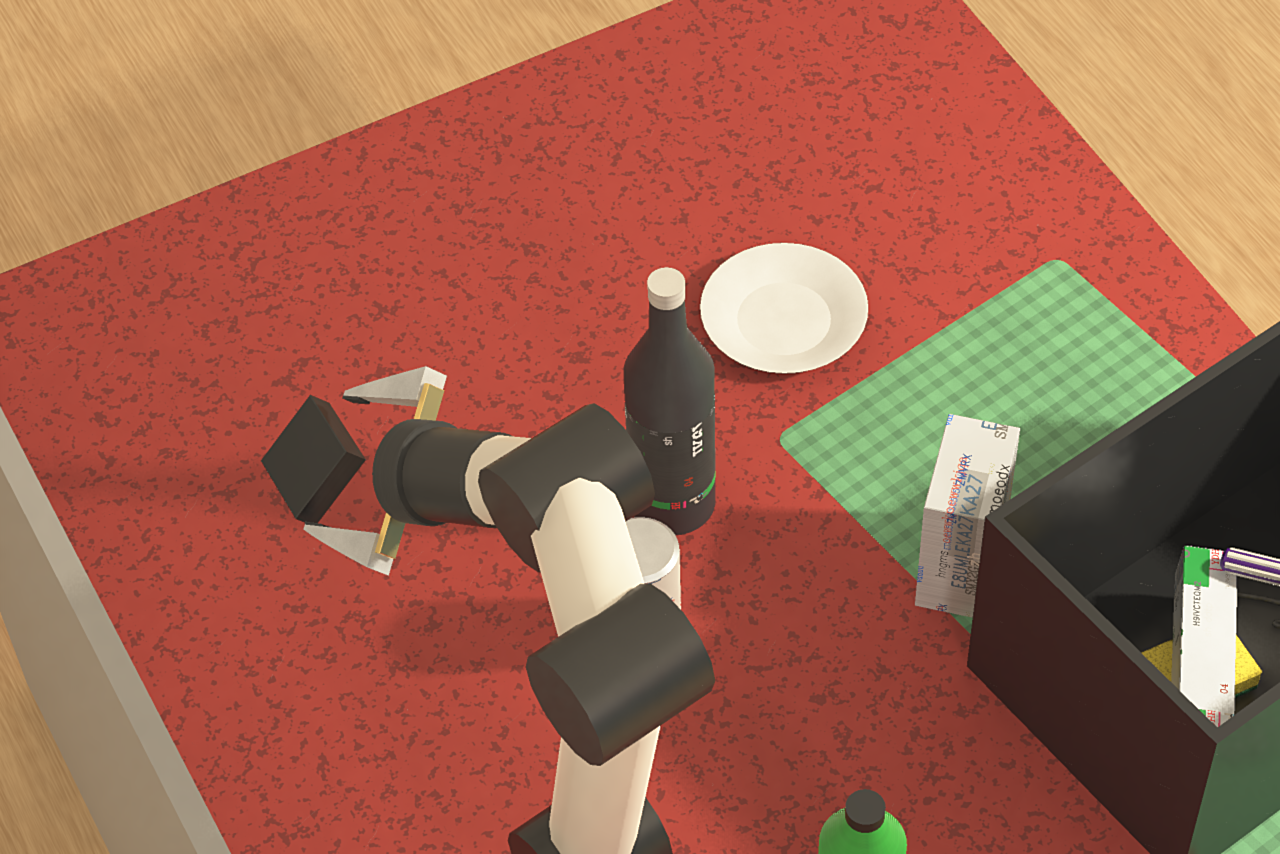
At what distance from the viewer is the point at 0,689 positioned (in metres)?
3.207

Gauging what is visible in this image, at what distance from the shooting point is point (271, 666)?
243.4cm

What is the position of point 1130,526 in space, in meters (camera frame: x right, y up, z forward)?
(0.413, -0.084, 2.411)

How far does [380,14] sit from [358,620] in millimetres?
1551

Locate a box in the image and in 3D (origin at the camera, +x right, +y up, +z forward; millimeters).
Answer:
[1205, 633], at (463, -169, 2340)

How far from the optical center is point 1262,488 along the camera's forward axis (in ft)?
8.247

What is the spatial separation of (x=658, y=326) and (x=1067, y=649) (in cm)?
41.5

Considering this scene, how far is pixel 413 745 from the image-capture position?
7.819ft

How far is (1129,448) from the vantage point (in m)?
2.303

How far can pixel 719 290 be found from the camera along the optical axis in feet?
8.691

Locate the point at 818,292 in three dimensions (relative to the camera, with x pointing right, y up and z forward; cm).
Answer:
(16.6, 12.5, 265.8)

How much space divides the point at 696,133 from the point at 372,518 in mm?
538

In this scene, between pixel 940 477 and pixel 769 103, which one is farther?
pixel 769 103

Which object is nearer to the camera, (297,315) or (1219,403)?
(1219,403)

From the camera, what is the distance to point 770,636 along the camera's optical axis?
2.438m

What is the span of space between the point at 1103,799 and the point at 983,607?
18.4 cm

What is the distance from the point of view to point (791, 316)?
264.3 centimetres

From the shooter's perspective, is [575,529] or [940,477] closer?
[575,529]
